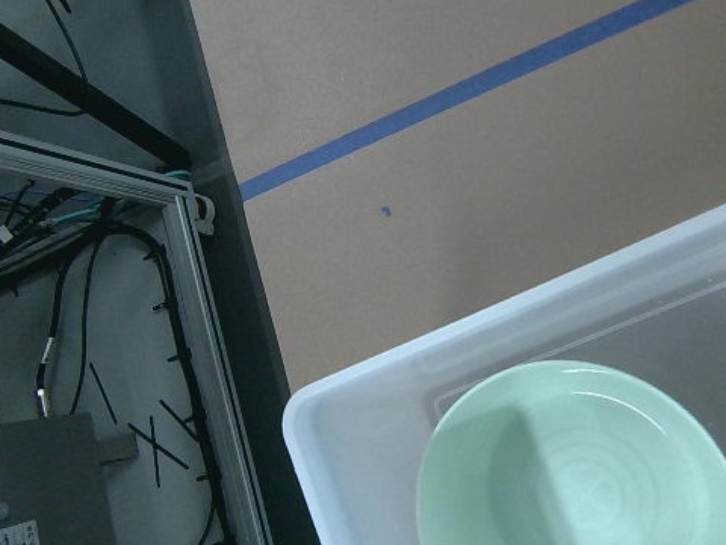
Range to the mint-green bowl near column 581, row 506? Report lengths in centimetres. 28.7 centimetres.
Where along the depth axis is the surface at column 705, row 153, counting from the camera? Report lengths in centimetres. 28.1 centimetres.
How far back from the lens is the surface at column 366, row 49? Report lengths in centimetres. 35.4 centimetres.
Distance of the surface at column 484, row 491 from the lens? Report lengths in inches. 11.6 inches.
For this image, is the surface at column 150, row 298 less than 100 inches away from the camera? Yes.
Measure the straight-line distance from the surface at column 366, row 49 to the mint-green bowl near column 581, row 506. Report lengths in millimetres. 237 millimetres.
